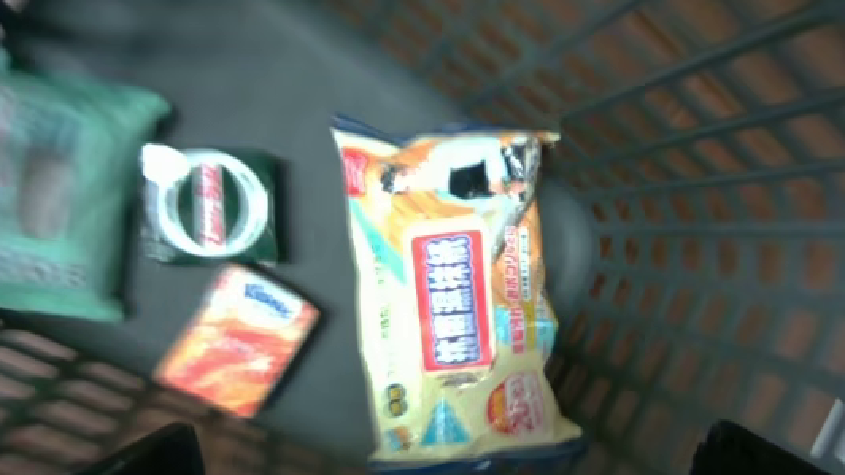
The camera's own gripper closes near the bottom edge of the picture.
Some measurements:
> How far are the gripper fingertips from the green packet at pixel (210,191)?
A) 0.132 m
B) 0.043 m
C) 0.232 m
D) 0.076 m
C
